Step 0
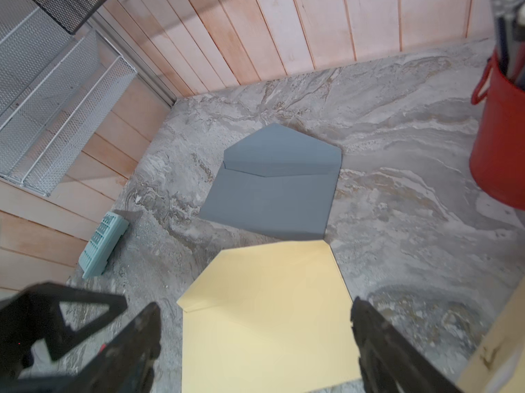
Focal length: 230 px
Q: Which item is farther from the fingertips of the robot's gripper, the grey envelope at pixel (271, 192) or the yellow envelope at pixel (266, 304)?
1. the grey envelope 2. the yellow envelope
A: 1
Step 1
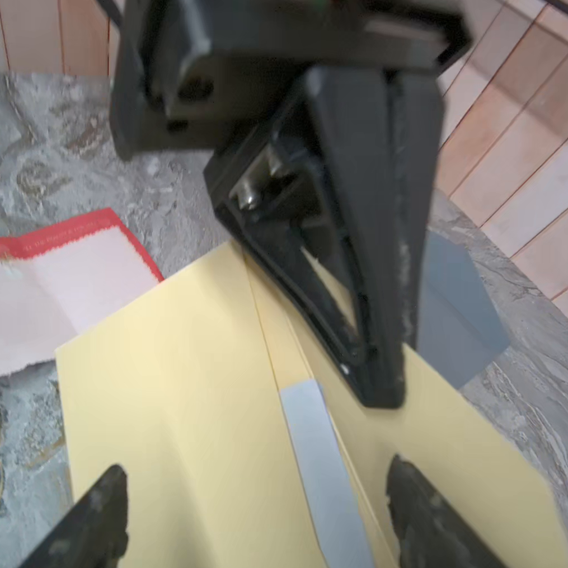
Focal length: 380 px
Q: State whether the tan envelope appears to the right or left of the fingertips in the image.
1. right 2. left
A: 2
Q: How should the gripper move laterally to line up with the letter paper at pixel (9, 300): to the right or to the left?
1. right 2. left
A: 2
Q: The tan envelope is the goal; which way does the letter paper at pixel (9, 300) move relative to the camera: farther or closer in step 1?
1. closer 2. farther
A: 1
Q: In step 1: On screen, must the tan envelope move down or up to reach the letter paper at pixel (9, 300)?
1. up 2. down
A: 1
